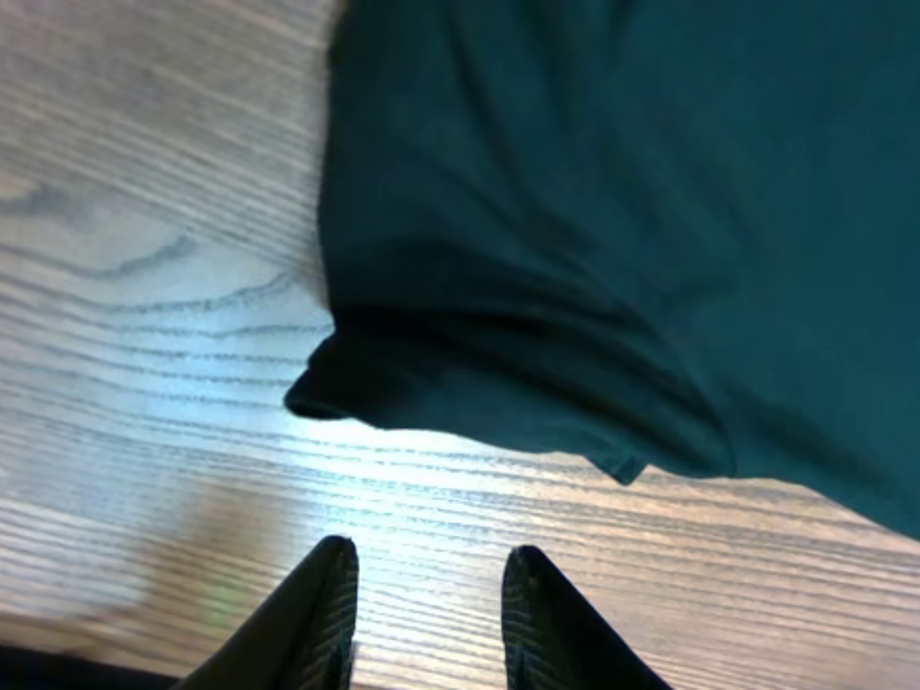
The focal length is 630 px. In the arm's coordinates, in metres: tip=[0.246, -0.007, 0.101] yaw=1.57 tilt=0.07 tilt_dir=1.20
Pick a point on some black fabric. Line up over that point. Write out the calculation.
Black fabric: at (686, 204)
Going straight down, the gripper lands at: (408, 289)
Gap right in the picture ≈ 0.083 m
Gap up in the picture ≈ 0.026 m
Picture right, in the arm's axes = (cos(yaw), sin(yaw)) = (cos(1.57), sin(1.57)) = (0.001, 1.000)
Picture up, in the arm's axes = (-sin(yaw), cos(yaw)) = (-1.000, 0.001)
Move = gap right * picture right + gap up * picture up = 0.083 * (0.001, 1.000) + 0.026 * (-1.000, 0.001) = (-0.026, 0.083) m
Target = tip + move = (0.246, -0.007) + (-0.026, 0.083) = (0.220, 0.076) m
Distance to move = sqrt((-0.026)^2 + 0.083^2) = 0.087 m
Lined up before moving (within 0.02 m)? 0.087 >= 0.02, so no
